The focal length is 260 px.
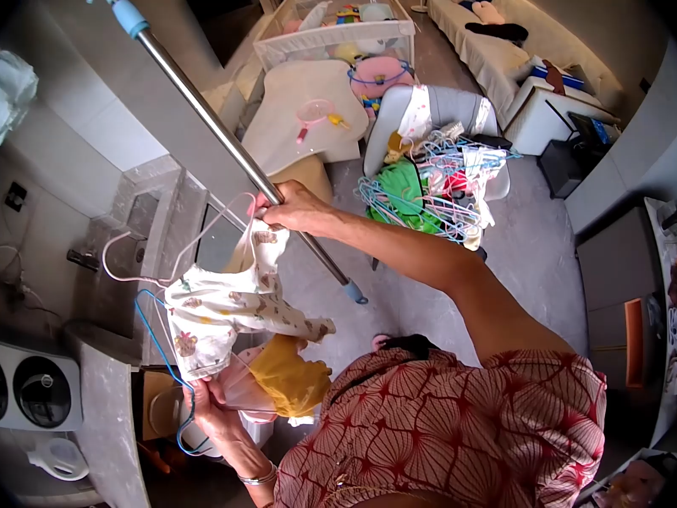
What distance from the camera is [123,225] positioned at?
30.24 inches

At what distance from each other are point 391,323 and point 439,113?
1.00 m

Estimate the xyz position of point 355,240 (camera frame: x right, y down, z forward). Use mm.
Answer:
(22, -18, 340)

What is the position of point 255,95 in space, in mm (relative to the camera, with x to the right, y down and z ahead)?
(-632, -1216, 1665)

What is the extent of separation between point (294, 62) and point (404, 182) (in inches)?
59.14

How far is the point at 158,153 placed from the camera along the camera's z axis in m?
0.69

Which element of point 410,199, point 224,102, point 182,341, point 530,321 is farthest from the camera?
point 224,102

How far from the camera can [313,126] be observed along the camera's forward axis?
125.2cm

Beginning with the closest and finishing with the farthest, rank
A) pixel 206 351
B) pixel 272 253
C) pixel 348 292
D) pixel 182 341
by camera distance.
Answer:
1. pixel 182 341
2. pixel 206 351
3. pixel 272 253
4. pixel 348 292

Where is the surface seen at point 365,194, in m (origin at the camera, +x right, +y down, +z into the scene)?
(0.090, -0.201, 0.858)

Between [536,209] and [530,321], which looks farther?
[536,209]

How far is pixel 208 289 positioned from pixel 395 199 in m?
0.68

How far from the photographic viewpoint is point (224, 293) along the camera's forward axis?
0.32 metres

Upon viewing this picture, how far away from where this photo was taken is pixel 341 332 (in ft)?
4.42

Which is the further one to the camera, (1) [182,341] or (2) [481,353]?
(1) [182,341]

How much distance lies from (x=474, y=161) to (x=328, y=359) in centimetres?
113.0

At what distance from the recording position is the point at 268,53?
148.1cm

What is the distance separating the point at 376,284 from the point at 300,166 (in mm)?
723

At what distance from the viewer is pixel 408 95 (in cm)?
80.4

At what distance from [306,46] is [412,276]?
1913 millimetres

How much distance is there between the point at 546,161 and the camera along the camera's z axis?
1212 mm

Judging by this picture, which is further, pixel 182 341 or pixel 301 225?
pixel 301 225

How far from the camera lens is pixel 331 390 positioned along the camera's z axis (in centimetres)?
42.7
